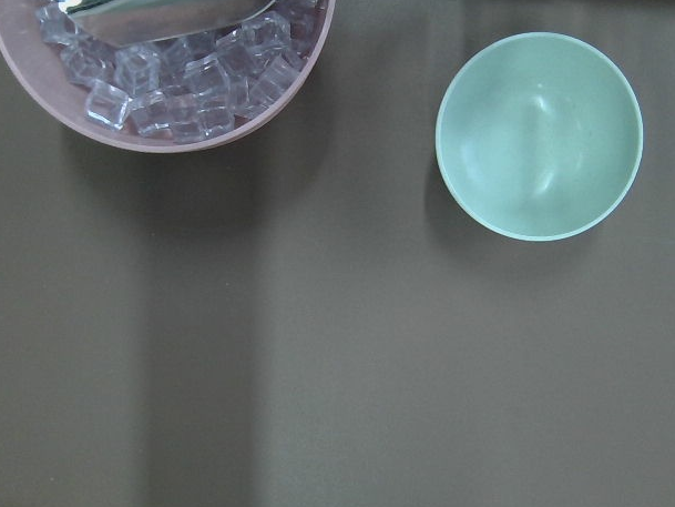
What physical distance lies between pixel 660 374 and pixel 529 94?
0.778 ft

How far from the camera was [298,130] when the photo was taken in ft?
1.273

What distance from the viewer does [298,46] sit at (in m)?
0.327

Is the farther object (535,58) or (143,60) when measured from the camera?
(535,58)

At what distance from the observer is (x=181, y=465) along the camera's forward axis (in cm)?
39.3

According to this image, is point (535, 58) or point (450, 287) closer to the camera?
point (535, 58)

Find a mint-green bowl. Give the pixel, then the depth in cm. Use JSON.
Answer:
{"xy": [540, 137], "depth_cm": 38.3}

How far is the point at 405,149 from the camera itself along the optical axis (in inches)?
15.31

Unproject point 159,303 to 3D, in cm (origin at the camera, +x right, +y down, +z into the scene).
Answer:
(-13.5, 3.8, 39.0)

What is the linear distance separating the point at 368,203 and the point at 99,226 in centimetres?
20.4

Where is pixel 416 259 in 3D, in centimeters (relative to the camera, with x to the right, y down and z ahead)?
(6.0, 0.4, 39.0)

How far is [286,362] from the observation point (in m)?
0.392

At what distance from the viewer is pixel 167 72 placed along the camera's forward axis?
33.1 cm

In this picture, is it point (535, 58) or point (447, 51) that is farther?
point (447, 51)

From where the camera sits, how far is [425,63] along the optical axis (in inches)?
15.26

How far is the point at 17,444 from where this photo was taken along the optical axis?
39.2cm

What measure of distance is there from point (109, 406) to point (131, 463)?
4.6 centimetres

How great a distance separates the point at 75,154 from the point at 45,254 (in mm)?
79
